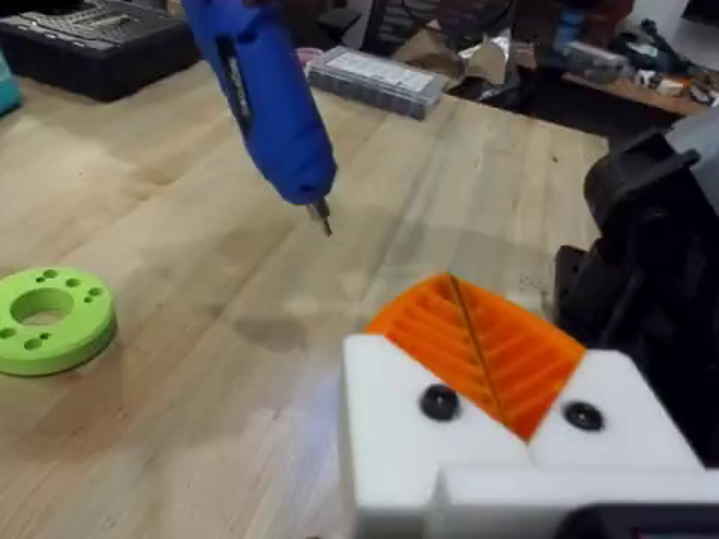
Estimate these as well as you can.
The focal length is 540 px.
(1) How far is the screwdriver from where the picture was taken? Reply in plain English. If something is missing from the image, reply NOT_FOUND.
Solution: The picture puts the screwdriver at a depth of 284 millimeters.
